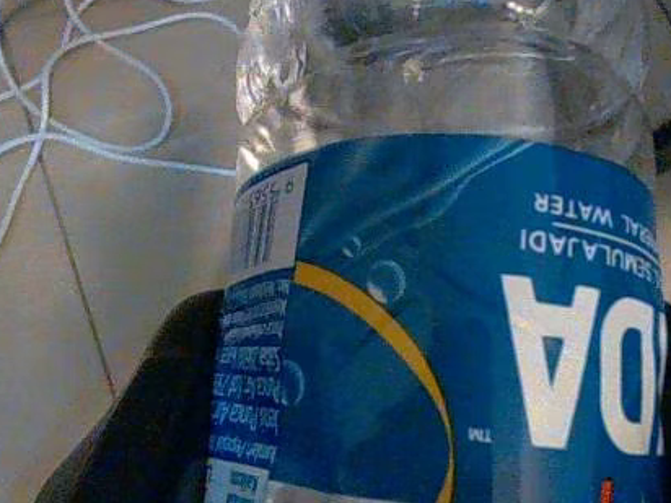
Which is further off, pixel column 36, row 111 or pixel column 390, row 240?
Farther: pixel column 36, row 111
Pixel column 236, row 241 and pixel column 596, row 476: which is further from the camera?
Pixel column 236, row 241 lies farther out.
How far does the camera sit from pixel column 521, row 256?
The depth is 0.060 m.
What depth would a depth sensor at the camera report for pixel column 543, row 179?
0.062 m or so.
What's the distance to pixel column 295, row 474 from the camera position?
It's about 0.062 m away.
